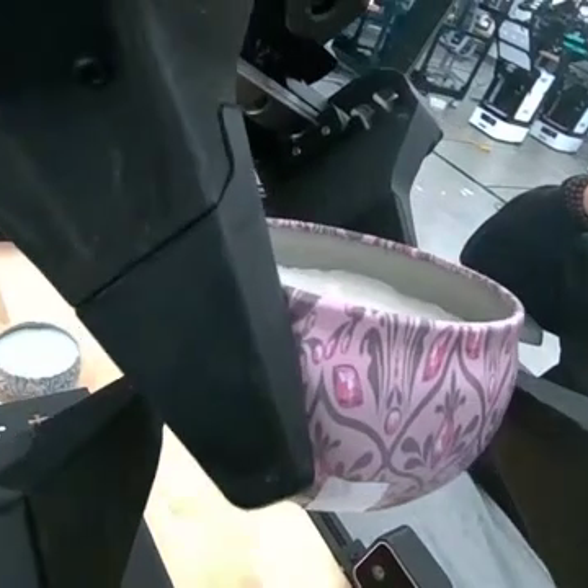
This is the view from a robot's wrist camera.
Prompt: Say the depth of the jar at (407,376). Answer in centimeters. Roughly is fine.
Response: approx. 8 cm

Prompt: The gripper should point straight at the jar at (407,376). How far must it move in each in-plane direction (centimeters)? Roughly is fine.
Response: 1 cm to the right, 2 cm up

